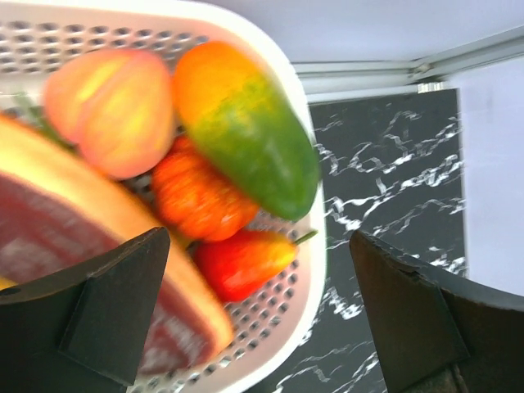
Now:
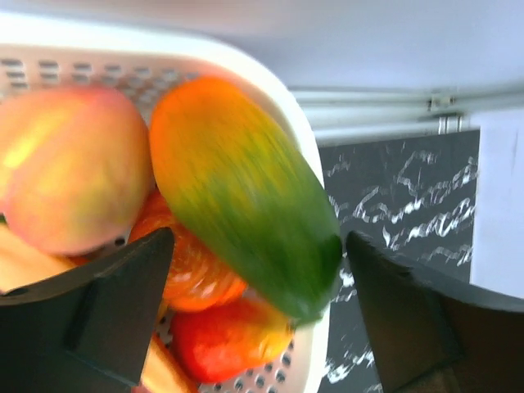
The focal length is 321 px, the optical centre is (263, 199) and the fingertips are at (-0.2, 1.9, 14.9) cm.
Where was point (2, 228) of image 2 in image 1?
[69, 155]
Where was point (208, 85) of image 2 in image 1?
[215, 46]
